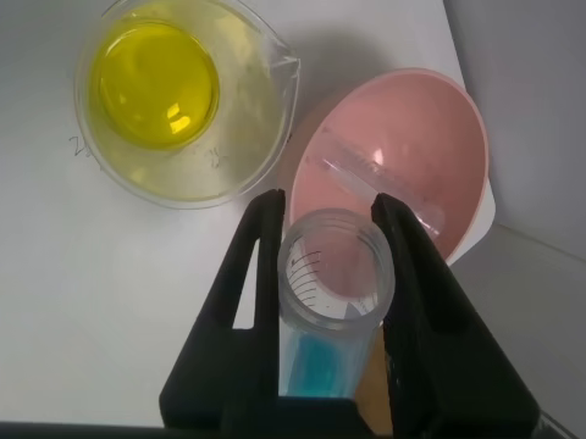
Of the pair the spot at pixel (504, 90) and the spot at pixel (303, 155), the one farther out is the spot at pixel (504, 90).
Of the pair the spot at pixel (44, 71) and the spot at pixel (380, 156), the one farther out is the spot at pixel (380, 156).
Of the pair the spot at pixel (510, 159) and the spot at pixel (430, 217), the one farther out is the spot at pixel (510, 159).
